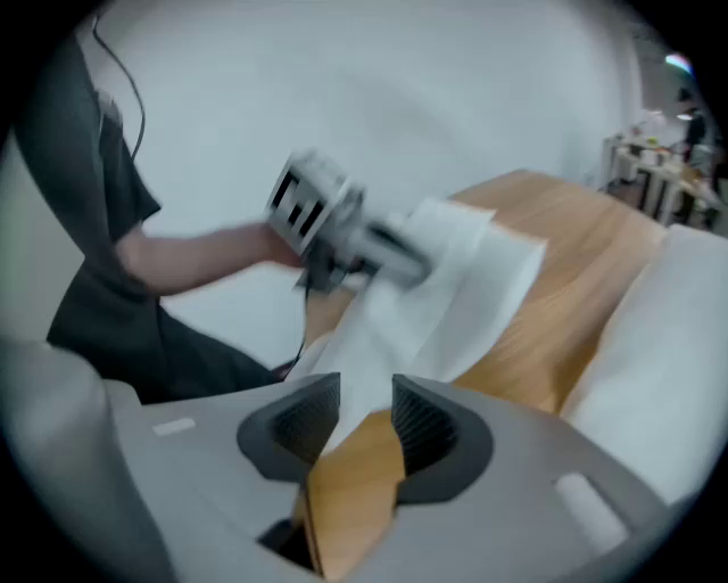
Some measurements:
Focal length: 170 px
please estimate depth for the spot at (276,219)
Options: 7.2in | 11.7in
7.2in
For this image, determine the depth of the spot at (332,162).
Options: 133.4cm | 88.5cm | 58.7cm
58.7cm
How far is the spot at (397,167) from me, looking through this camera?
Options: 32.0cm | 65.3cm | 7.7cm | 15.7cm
65.3cm
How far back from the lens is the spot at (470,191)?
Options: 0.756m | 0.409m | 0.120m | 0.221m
0.409m
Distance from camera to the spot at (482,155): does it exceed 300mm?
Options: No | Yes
Yes
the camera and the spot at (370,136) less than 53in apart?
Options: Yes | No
Yes
